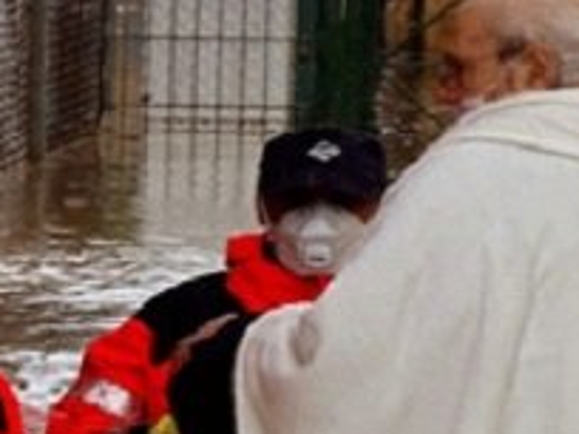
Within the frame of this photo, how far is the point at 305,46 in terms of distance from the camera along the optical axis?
3900 centimetres

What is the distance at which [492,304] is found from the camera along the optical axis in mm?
16810

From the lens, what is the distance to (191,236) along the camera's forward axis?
108 ft

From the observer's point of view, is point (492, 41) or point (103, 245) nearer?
point (492, 41)

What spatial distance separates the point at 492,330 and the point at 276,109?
22.4 meters

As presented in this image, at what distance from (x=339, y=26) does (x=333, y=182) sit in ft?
61.3

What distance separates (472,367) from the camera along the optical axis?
55.1ft

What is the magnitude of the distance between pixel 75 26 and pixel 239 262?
18.2m

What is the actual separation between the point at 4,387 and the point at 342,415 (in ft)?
6.85

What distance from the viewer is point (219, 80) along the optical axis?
39165mm

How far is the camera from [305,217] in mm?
20216

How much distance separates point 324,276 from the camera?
20306 mm

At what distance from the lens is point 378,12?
38998mm

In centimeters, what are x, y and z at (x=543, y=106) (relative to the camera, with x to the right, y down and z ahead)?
(42, -18, 1722)

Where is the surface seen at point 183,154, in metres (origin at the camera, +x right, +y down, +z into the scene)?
(-0.39, -0.23, 38.04)

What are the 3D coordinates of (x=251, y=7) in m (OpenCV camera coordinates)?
(-0.14, -0.79, 39.10)

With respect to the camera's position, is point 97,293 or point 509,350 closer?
point 509,350

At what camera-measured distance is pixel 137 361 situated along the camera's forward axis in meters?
20.1

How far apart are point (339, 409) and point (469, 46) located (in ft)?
2.78

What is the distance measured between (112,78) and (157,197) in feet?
17.8
